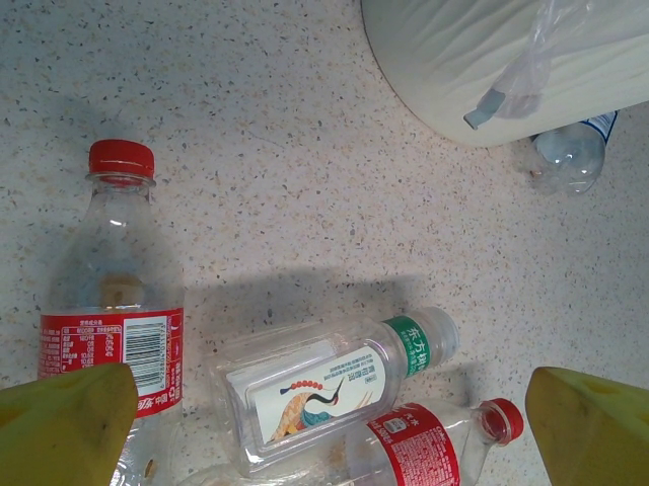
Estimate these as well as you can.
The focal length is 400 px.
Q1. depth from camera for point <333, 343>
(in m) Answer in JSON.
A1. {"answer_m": 0.220}

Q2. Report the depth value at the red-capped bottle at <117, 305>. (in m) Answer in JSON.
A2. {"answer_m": 0.170}

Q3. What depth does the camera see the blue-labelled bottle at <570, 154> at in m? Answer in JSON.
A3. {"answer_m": 0.345}

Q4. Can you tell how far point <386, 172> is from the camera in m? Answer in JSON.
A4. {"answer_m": 0.313}

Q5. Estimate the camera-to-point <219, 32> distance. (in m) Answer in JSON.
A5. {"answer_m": 0.264}

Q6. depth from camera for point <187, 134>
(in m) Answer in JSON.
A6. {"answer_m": 0.248}

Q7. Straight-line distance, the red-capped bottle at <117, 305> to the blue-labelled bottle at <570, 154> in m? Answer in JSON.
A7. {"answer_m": 0.368}

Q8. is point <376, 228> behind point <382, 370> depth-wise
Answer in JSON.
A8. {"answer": true}

